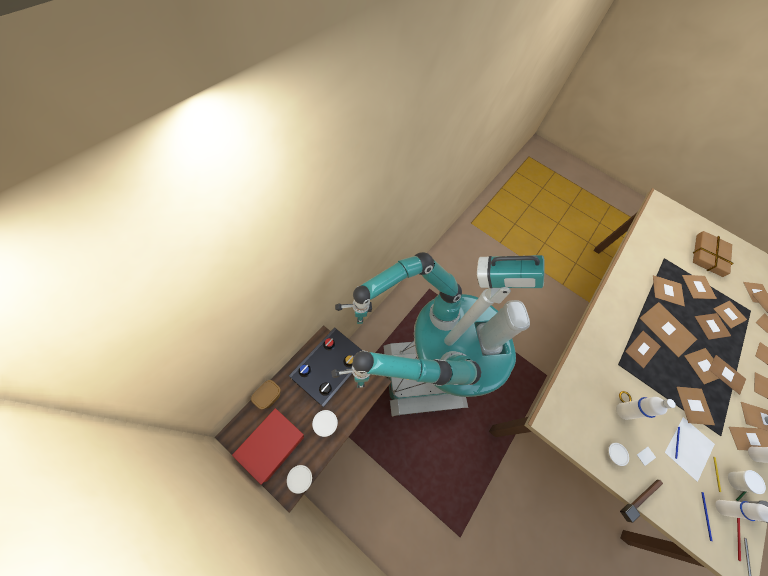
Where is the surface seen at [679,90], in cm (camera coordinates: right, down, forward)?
(264.0, -176.4, 302.4)

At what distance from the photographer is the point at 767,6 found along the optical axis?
243.4 centimetres

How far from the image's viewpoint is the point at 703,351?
6.890 ft

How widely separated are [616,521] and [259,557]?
253.8 cm

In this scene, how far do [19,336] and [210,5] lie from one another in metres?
0.588

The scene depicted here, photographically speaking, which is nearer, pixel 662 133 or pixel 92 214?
pixel 92 214

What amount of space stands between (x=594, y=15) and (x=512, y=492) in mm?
3610

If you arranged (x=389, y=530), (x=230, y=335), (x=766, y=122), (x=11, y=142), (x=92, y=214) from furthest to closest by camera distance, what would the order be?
(x=766, y=122) → (x=389, y=530) → (x=230, y=335) → (x=92, y=214) → (x=11, y=142)

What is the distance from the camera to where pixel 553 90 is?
324.9cm

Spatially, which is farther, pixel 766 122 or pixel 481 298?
pixel 766 122

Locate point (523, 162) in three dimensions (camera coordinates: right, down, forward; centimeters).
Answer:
(157.0, -141.3, 381.0)

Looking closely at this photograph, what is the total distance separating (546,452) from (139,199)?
2.794 metres

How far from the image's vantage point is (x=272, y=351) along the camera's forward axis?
1490 millimetres

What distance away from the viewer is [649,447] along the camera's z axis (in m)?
1.808

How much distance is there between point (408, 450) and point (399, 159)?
6.299ft

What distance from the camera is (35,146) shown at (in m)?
0.414

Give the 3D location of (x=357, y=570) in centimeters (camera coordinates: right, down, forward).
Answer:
(-12.2, 130.0, 155.7)

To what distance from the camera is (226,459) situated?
1.405 meters

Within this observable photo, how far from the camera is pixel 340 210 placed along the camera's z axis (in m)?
1.182

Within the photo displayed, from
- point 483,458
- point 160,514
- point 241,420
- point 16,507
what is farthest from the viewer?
point 483,458

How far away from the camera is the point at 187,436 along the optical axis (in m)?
1.250

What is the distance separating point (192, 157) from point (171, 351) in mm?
546

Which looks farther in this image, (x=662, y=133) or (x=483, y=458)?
(x=662, y=133)
